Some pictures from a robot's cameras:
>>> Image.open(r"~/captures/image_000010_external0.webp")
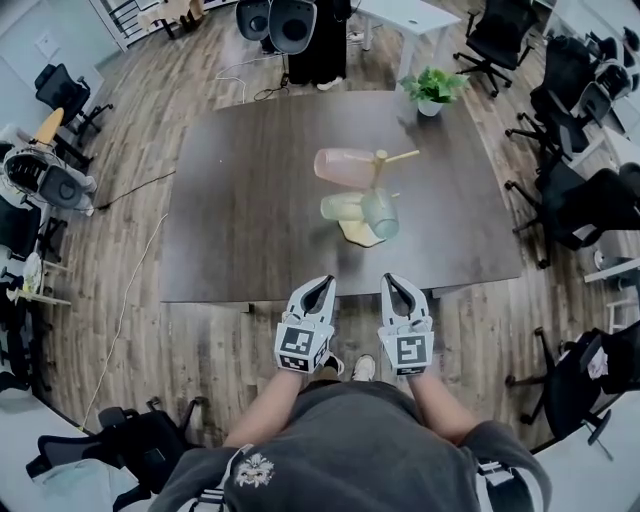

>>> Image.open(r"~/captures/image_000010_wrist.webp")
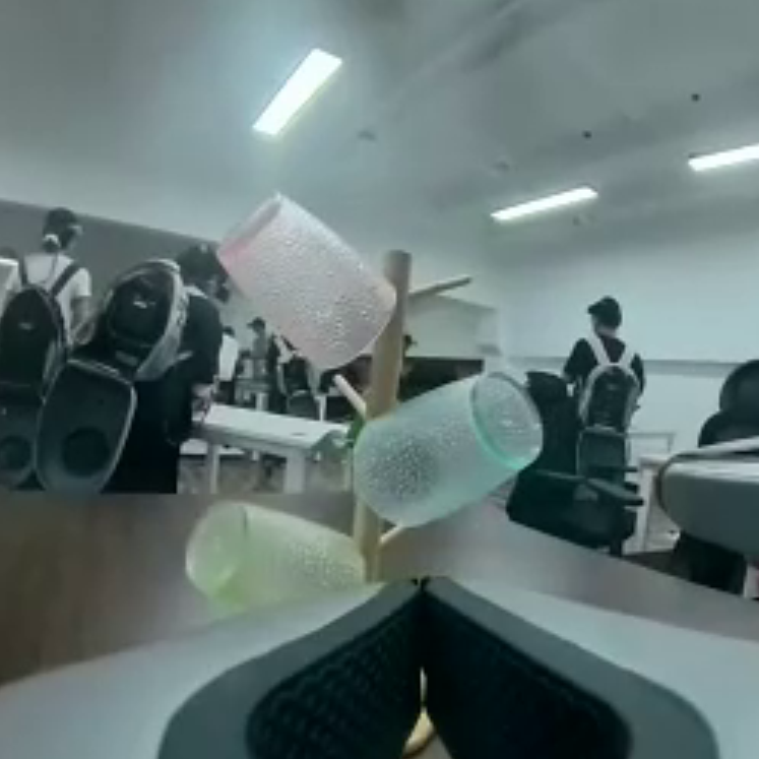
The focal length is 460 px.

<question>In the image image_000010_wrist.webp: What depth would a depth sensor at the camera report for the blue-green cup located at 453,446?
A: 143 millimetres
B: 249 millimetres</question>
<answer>B</answer>
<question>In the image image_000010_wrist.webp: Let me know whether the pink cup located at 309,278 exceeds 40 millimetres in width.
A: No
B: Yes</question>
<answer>B</answer>
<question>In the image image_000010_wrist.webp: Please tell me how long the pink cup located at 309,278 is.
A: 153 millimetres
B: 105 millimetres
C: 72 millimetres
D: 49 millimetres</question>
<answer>B</answer>
